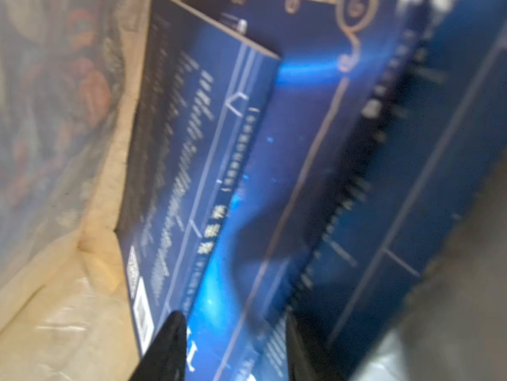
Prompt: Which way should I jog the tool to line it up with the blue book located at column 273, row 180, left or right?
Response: right

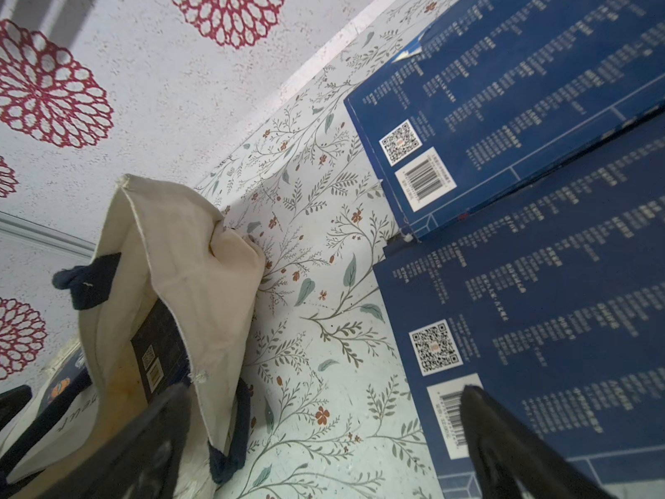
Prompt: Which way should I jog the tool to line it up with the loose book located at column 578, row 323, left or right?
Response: right

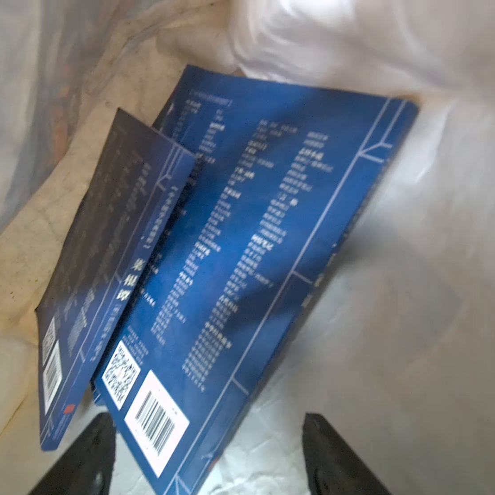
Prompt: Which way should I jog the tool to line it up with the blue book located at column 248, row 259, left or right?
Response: right

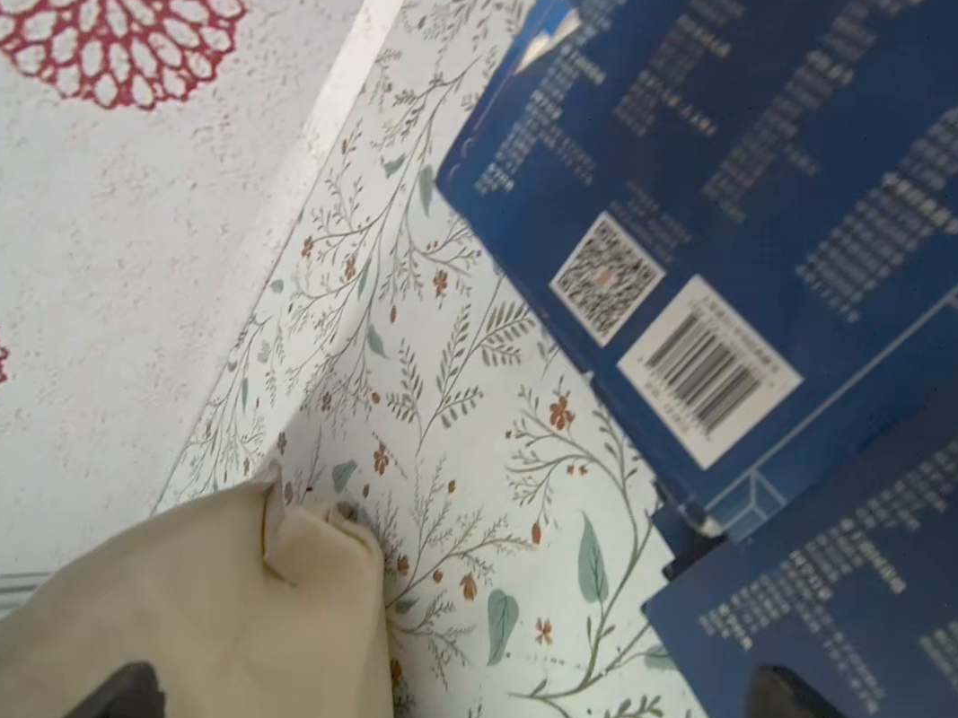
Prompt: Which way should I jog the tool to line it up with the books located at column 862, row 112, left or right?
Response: right

